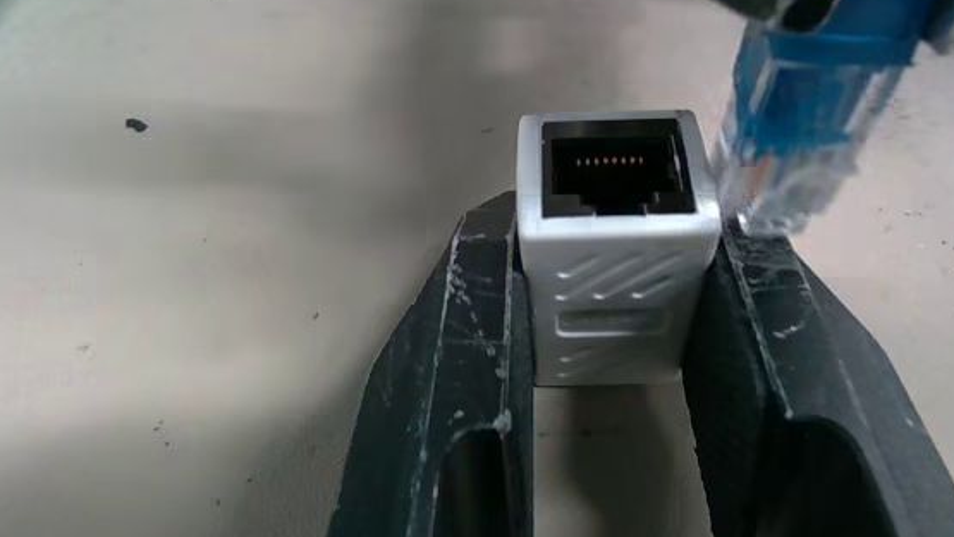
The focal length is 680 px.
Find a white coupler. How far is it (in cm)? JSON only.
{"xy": [609, 245], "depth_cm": 7.3}
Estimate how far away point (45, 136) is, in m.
0.114
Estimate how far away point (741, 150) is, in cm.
6.9
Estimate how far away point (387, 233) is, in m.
0.105
